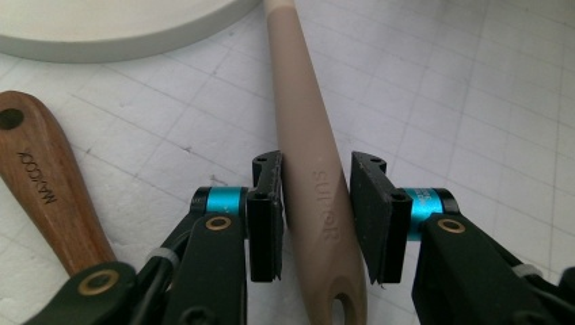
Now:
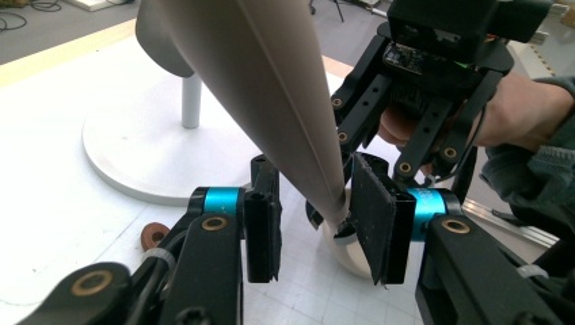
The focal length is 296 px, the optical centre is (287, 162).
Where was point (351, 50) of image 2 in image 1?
out of view
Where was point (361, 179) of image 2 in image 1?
on the gripper
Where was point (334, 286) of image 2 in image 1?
hidden
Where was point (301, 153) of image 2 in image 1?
moved
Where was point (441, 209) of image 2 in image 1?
on the gripper
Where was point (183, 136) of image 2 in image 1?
out of view
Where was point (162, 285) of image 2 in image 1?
on the gripper
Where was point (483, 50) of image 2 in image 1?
out of view
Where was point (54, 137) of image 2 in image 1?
out of view
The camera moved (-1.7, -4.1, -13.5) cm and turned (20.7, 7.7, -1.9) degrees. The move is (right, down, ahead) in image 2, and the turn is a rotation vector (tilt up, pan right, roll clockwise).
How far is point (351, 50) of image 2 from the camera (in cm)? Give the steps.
Match in image 1: out of view, so can't triangulate
Estimated depth ≈ 213.0 cm
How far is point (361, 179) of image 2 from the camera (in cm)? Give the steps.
Match in image 1: it moves with the camera, so can't triangulate
Estimated depth ≈ 9.8 cm
